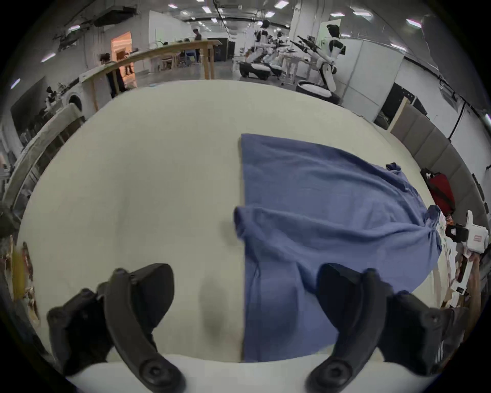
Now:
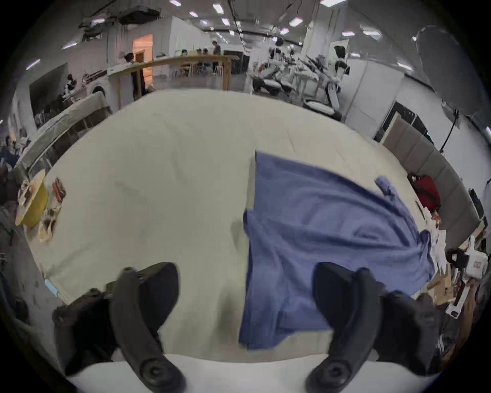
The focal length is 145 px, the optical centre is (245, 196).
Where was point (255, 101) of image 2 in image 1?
[243, 86]
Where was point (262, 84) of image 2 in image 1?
[250, 69]
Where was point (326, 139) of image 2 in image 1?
[341, 138]
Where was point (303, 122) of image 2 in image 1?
[307, 113]
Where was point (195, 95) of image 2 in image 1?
[163, 89]
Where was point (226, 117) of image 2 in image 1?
[193, 118]
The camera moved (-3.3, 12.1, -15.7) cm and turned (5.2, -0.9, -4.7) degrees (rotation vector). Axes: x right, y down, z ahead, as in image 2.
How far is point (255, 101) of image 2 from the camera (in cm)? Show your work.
In image 1: (243, 86)
Lens distortion: too large to triangulate
Estimated depth ≈ 71.9 cm
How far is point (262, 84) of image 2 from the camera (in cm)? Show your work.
In image 1: (250, 69)
Lens distortion: too large to triangulate
Estimated depth ≈ 275.5 cm
